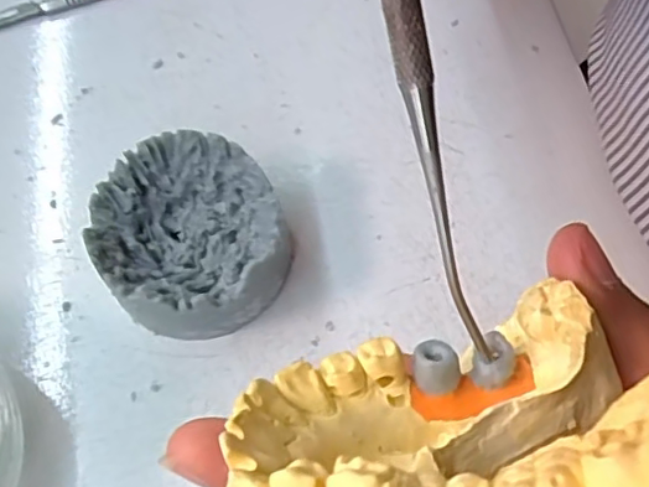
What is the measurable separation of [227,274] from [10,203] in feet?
0.246

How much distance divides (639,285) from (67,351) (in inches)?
6.81

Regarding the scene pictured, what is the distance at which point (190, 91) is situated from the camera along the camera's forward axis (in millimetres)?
238

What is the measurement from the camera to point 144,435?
188 mm

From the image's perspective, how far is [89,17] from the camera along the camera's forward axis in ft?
0.825

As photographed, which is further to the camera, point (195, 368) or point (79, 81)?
point (79, 81)

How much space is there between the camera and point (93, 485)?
18.2cm

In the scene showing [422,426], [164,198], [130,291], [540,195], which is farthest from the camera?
[540,195]

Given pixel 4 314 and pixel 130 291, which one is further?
pixel 4 314

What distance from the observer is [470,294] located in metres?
0.203

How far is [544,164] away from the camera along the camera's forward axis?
0.746 feet

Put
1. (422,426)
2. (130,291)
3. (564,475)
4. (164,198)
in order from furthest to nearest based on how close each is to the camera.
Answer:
(164,198) > (130,291) > (422,426) > (564,475)

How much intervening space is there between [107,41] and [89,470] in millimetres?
145

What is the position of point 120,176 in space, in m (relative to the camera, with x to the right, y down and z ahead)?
(-0.056, -0.019, 0.195)

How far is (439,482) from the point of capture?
72mm

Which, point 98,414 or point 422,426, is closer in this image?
point 422,426

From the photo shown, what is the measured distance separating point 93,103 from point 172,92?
0.086 feet

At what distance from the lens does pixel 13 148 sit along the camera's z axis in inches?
8.96

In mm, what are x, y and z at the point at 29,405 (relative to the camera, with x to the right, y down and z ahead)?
(-80, 44, 191)

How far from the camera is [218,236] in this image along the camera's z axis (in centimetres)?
20.2

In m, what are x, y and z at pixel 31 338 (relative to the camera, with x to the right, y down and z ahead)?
(-0.082, 0.027, 0.199)

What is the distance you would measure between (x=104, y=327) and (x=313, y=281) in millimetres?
61

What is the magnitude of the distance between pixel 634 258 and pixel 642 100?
5.1 centimetres
